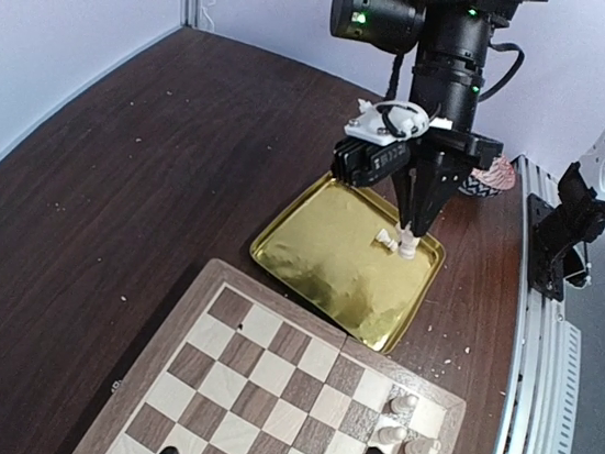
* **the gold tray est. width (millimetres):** 183
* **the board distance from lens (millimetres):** 289
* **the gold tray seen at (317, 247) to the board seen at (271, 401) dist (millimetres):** 178
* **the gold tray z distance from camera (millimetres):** 397
